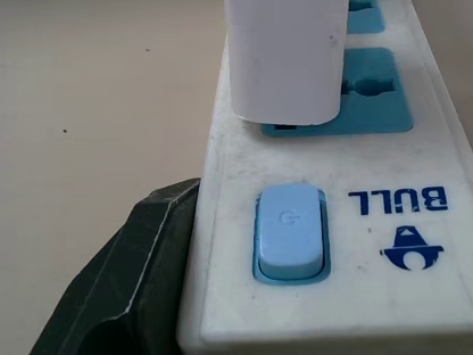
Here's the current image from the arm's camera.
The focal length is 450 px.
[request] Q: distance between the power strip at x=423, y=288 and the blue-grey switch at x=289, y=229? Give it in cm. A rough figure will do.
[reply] approx 2 cm
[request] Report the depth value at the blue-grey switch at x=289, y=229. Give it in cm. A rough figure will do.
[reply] Looks like 7 cm.
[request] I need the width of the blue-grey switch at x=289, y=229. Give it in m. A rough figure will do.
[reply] About 0.01 m.
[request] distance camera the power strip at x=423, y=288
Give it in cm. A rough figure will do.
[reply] Its depth is about 7 cm.
